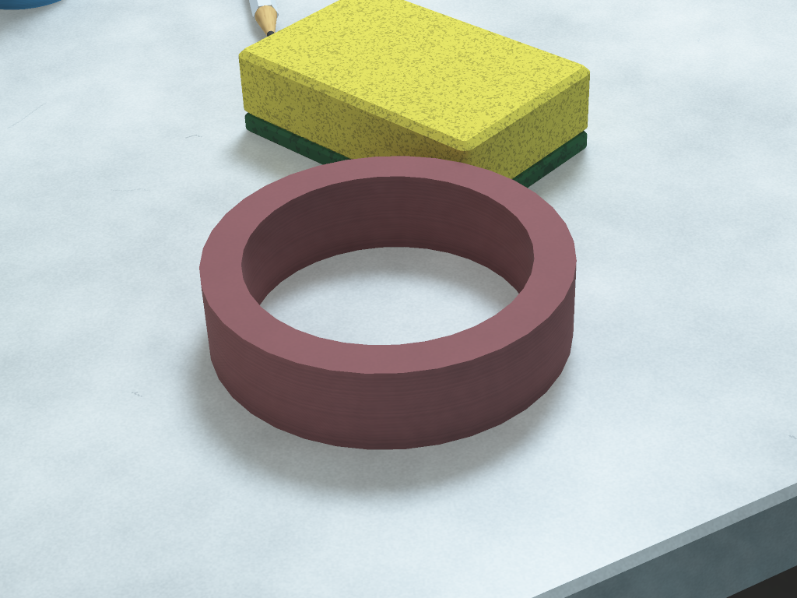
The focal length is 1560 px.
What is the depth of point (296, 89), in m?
0.476
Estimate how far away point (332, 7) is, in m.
0.510
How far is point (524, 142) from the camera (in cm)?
45.9
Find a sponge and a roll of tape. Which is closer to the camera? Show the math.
Sponge: at (414, 91), depth: about 46.3 cm
Roll of tape: at (389, 378), depth: about 36.6 cm
Comparison: 36.6 < 46.3
Closer: roll of tape
